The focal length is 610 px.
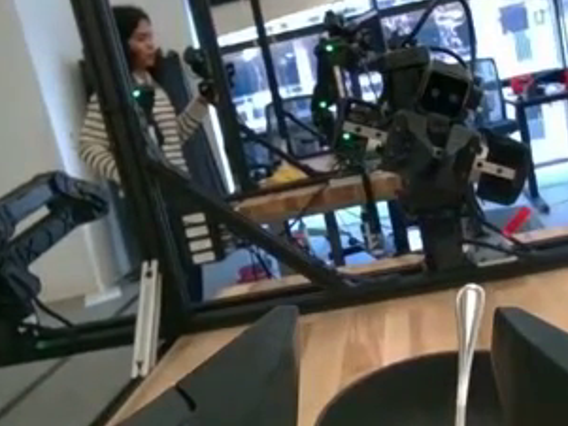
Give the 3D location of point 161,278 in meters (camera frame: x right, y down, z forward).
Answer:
(-0.154, 0.084, 0.809)

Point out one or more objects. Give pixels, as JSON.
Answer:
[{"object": "person", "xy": [165, 125]}]

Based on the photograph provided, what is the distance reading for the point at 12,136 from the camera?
459.6cm

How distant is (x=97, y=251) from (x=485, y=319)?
4.247m

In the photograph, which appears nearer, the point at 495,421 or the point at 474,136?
the point at 495,421

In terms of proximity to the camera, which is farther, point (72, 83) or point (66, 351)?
point (72, 83)

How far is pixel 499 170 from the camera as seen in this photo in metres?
0.585

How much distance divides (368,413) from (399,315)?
342 mm

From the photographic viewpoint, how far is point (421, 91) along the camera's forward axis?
0.628 m

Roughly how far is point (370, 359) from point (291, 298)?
21.0 cm

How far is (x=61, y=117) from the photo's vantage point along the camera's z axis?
4641mm

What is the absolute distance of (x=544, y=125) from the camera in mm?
4999

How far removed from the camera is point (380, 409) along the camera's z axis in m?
0.389

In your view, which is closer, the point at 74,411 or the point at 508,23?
the point at 74,411

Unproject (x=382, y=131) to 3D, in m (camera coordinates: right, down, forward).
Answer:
(0.099, -0.081, 0.610)

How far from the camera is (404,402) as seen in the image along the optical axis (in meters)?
0.397

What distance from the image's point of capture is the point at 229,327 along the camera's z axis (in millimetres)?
823
